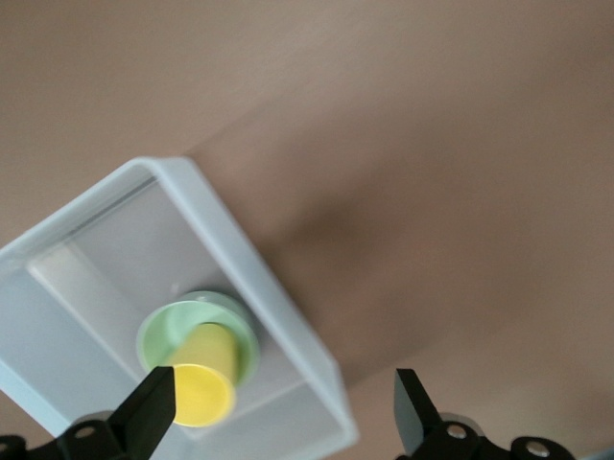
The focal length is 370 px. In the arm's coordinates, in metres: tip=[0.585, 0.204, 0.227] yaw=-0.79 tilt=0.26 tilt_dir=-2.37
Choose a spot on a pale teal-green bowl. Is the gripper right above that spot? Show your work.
Pale teal-green bowl: at (163, 331)
Where the gripper would land: (299, 213)
Offset right in the image: about -0.159 m
Offset up in the image: about -0.129 m
Image right, in the arm's axes = (cos(yaw), sin(yaw)) = (cos(-0.79), sin(-0.79)) = (0.704, -0.710)
Image up, in the arm's axes = (-sin(yaw), cos(yaw)) = (0.710, 0.704)
Move = offset right * image right + offset up * image up = -0.159 * (0.704, -0.710) + (-0.129) * (0.710, 0.704) = (-0.204, 0.022) m
New position = tip + move = (0.585, 0.204) + (-0.204, 0.022) = (0.381, 0.226) m
Length of the move = sqrt((-0.204)^2 + 0.022^2) = 0.205 m
Lined up (within 0.02 m)? 0.205 >= 0.02, so no
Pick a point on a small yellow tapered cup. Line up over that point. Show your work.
Small yellow tapered cup: at (204, 379)
Where the gripper would land: (299, 213)
Offset right in the image: about -0.091 m
Offset up in the image: about -0.130 m
Image right, in the arm's axes = (cos(yaw), sin(yaw)) = (cos(-0.79), sin(-0.79)) = (0.704, -0.710)
Image up, in the arm's axes = (-sin(yaw), cos(yaw)) = (0.710, 0.704)
Move = offset right * image right + offset up * image up = -0.091 * (0.704, -0.710) + (-0.130) * (0.710, 0.704) = (-0.156, -0.027) m
New position = tip + move = (0.585, 0.204) + (-0.156, -0.027) = (0.429, 0.177) m
Length of the move = sqrt((-0.156)^2 + (-0.027)^2) = 0.158 m
Lined up already (within 0.02 m)? 0.158 >= 0.02, so no
